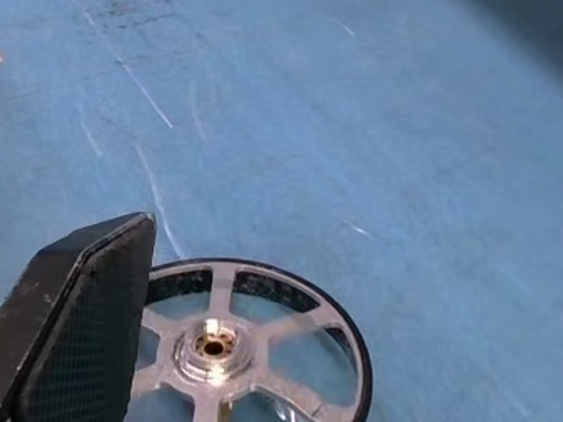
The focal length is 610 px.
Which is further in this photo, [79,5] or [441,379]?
[79,5]

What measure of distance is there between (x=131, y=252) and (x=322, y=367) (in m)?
0.112

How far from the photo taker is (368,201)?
24.5cm

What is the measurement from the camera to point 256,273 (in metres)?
0.192

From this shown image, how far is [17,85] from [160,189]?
0.077 metres

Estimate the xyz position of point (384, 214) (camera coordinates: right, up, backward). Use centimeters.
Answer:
(4.2, -0.1, -24.2)

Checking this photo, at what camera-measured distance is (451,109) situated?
0.972ft

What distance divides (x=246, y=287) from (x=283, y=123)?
9.6cm

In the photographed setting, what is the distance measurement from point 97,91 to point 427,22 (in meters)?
0.197

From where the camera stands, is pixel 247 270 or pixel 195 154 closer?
pixel 247 270

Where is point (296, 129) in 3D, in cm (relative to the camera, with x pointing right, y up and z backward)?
(0.8, 3.5, -26.2)

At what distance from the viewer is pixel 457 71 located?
0.320 m

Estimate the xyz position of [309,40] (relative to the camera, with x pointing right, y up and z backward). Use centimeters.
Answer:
(1.5, 8.8, -30.9)

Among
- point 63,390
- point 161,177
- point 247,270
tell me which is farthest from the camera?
point 161,177

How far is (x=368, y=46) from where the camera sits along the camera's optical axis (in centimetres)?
31.7

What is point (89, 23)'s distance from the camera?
0.915ft

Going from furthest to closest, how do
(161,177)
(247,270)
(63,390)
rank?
(161,177)
(247,270)
(63,390)

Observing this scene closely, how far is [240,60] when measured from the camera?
0.936 ft

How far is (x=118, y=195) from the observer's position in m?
0.221

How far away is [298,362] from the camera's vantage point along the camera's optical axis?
0.187 meters

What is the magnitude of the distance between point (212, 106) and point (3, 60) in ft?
0.290

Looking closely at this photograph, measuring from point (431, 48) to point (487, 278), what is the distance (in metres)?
0.151

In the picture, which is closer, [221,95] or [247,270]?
[247,270]
